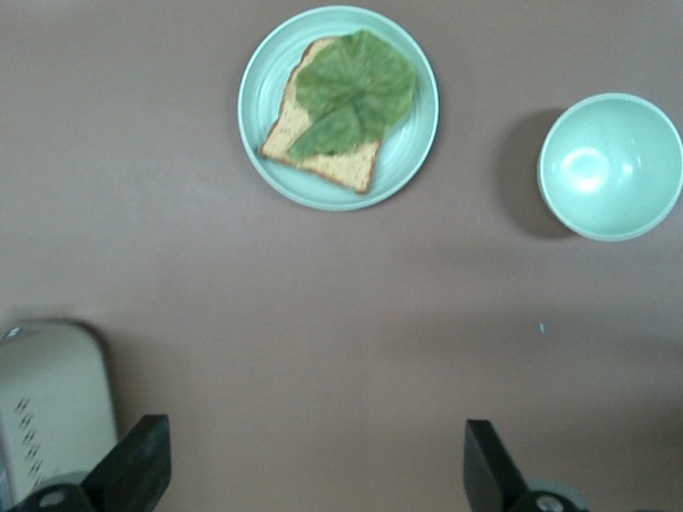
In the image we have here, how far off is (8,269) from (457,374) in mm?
501

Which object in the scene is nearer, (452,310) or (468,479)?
(468,479)

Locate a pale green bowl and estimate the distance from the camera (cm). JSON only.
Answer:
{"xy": [611, 166], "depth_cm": 50.0}

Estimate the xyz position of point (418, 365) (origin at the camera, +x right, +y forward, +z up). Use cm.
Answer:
(8.3, 53.6, -11.7)

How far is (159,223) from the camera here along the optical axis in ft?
1.767

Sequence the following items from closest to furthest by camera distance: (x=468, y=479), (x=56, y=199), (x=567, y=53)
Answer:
(x=468, y=479) → (x=567, y=53) → (x=56, y=199)

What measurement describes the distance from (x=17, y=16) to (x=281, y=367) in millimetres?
465

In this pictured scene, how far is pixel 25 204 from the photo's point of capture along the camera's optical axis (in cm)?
54.3

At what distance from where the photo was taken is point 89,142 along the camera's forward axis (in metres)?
0.536

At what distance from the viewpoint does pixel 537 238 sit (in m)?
0.522

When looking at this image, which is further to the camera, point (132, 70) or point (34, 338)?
point (132, 70)

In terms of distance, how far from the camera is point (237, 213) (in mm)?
535

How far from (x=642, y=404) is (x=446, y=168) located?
328 mm

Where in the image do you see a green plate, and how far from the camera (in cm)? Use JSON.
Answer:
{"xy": [271, 65], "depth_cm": 50.8}

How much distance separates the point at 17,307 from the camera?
55.1 centimetres

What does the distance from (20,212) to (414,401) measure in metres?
0.473

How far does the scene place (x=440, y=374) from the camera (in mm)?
536

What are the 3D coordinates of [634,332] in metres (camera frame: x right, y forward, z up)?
(0.311, 0.523, -0.082)

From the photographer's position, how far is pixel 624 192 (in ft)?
1.625
